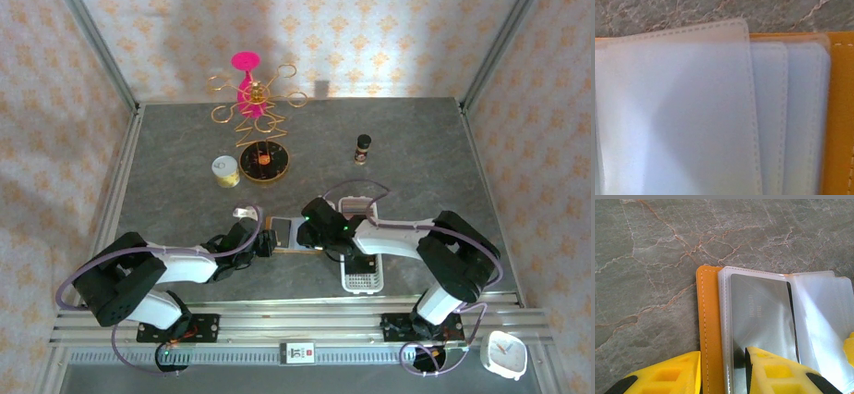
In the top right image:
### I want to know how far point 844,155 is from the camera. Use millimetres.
Approx. 86 mm.

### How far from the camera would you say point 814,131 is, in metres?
Approx. 0.085 m.

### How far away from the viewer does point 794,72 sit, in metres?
Approx. 0.085 m.

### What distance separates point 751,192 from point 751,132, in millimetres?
Approx. 18 mm.

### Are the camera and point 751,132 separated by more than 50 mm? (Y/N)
Y.

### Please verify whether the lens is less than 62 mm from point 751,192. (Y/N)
N.

